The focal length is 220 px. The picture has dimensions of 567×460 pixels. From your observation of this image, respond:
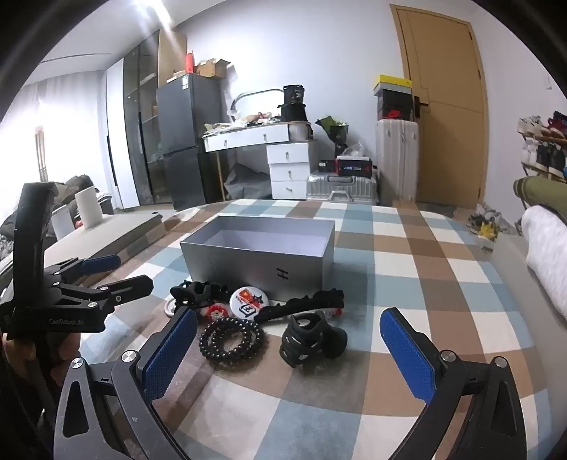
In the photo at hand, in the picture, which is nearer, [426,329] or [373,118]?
[426,329]

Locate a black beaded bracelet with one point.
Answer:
[232,338]

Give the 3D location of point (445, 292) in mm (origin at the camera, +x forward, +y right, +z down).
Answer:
(222, 198, 60)

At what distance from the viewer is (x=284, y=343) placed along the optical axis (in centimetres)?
16.0

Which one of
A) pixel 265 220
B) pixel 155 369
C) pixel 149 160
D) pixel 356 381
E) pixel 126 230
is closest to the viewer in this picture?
pixel 155 369

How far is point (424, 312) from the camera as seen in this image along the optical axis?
20.2 cm

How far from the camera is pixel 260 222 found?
1.036 feet

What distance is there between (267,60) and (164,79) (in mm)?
1093

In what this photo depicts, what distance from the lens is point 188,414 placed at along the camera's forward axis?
4.75 inches

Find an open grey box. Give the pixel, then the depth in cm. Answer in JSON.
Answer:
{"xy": [259, 262], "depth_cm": 22.6}

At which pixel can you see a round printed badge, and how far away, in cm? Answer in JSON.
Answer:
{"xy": [246, 303], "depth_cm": 22.6}

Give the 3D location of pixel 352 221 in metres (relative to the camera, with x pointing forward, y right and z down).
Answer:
(0.434, 0.128, -0.049)

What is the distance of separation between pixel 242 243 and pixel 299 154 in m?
1.402

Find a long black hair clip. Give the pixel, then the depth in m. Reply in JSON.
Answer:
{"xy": [301, 304], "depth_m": 0.208}

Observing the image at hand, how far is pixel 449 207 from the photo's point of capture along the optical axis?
166.8 centimetres

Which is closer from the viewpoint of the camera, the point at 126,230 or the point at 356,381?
the point at 356,381

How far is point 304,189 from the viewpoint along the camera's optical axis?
5.541ft

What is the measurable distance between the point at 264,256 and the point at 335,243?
0.170 metres

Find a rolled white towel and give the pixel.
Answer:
(549, 258)

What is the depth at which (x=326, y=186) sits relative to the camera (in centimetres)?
137.6

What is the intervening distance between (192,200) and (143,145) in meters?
1.052

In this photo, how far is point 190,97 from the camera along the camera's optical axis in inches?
58.63
